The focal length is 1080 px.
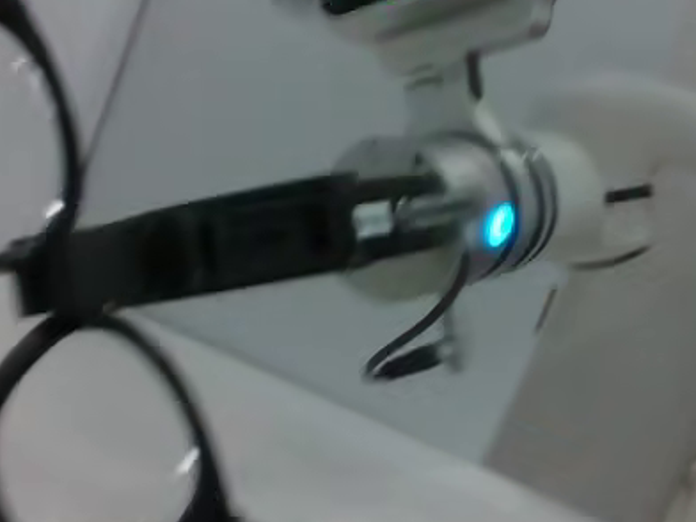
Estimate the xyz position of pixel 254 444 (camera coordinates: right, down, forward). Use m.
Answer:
(-0.060, 0.119, 0.698)

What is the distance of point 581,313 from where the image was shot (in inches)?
66.68

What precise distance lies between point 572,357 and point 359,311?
94.9 centimetres

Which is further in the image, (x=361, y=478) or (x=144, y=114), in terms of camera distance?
(x=144, y=114)

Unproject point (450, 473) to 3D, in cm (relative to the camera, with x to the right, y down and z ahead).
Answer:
(7.5, 15.7, 79.4)

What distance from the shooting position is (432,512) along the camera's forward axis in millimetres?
700

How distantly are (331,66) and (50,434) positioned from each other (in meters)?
0.373

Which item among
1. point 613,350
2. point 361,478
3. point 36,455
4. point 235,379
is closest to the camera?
point 36,455

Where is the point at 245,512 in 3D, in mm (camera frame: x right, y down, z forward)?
(-55, 137, 591)

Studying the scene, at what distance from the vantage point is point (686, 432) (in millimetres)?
1957

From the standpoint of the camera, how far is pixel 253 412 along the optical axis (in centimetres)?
75.9

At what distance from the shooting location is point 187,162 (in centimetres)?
87.1

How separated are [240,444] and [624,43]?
0.398 m

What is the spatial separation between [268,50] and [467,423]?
331 millimetres

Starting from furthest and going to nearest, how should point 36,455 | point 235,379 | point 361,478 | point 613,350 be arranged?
point 613,350 → point 235,379 → point 361,478 → point 36,455

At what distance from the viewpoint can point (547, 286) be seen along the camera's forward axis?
82.4 cm

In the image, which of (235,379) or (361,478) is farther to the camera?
(235,379)

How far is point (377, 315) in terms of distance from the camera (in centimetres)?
84.7

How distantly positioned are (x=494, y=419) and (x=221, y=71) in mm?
348

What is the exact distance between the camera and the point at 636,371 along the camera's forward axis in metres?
1.822

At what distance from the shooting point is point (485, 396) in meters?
0.840

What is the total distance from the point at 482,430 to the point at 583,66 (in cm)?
28.9
